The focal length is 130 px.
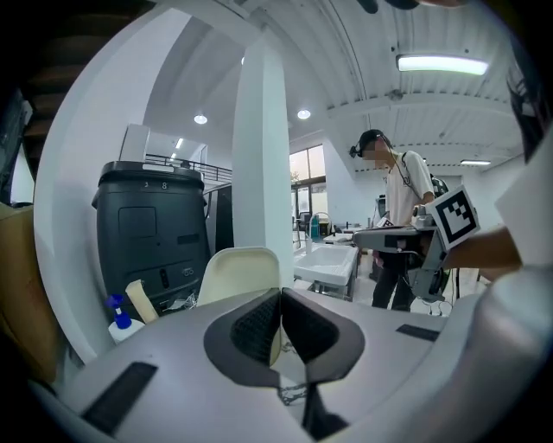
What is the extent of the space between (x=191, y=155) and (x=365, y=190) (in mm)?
7276

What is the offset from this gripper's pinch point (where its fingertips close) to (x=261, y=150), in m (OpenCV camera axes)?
(-0.077, -0.359, 0.399)

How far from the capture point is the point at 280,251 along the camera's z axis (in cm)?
59.2

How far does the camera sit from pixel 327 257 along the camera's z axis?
109.1cm

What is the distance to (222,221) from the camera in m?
0.90

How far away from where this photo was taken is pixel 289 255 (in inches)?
25.66

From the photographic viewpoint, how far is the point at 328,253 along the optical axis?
1.11m

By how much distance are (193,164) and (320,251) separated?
6.14 metres

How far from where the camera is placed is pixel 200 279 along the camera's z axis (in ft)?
1.93

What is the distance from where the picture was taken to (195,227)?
23.63 inches

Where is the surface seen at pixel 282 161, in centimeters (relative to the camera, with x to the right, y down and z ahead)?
(2.2, -30.1, 61.0)

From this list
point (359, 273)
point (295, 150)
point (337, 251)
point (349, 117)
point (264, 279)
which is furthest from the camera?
point (295, 150)

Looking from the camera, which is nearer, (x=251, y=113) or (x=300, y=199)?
(x=251, y=113)

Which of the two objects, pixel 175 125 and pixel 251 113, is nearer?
pixel 251 113

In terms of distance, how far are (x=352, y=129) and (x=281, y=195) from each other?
2863 millimetres

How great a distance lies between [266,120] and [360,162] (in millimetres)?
4340

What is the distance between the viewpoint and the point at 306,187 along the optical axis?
5.63m

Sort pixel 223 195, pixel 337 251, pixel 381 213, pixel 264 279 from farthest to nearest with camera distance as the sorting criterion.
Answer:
pixel 381 213 > pixel 337 251 > pixel 223 195 > pixel 264 279

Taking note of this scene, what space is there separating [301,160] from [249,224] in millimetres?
5989

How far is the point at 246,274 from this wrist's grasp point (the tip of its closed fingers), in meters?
0.04

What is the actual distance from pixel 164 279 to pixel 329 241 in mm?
1684

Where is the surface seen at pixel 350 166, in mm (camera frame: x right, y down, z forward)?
(2392, -1840, 3793)

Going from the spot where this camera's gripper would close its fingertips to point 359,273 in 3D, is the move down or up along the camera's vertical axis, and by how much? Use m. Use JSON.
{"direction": "down", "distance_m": 0.936}

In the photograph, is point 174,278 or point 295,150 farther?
point 295,150

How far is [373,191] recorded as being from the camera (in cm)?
415.0

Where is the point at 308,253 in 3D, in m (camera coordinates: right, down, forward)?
(0.261, 0.258, 1.063)

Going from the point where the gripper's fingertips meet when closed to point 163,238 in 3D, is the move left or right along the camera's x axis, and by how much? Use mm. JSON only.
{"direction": "left", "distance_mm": 502}
